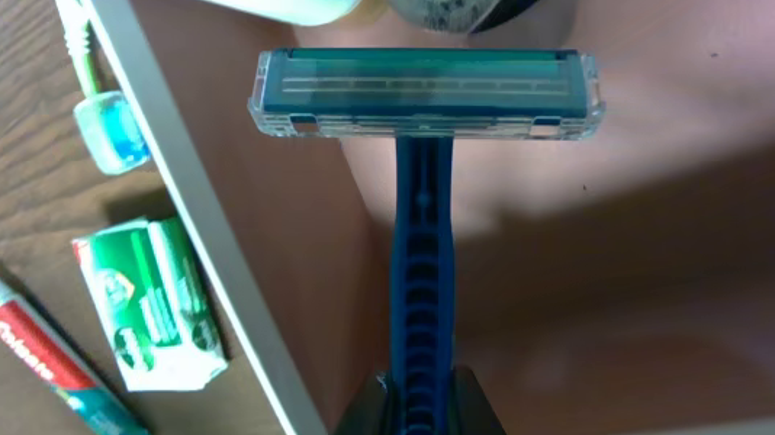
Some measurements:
narrower than 11 centimetres, the green soap packet?
=> Yes
